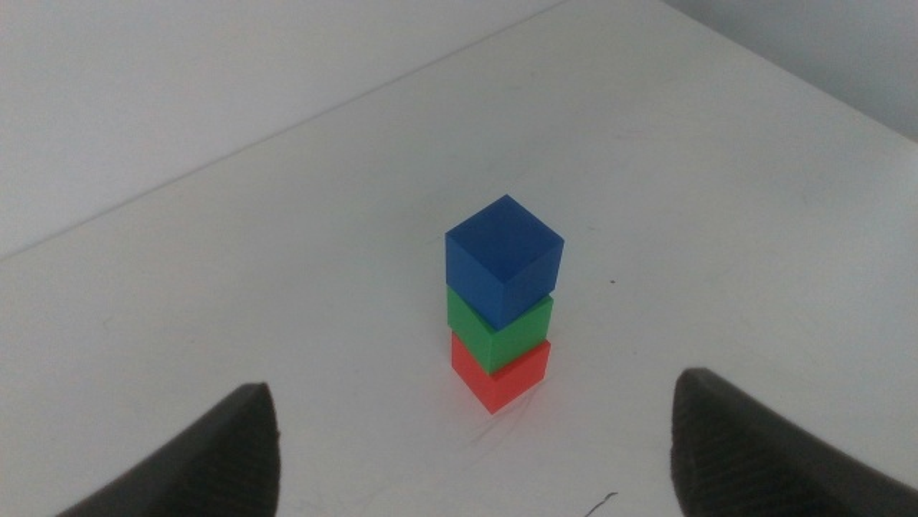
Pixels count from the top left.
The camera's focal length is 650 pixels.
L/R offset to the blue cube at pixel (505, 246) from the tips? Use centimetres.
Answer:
right by 2.3 centimetres
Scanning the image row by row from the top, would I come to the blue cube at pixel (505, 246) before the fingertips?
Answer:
yes
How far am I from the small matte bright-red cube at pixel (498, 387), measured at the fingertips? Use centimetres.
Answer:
33.3 centimetres
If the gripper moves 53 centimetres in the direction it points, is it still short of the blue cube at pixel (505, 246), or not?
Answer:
no
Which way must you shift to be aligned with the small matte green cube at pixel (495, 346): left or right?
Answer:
right
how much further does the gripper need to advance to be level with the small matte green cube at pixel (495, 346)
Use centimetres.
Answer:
25.8 centimetres
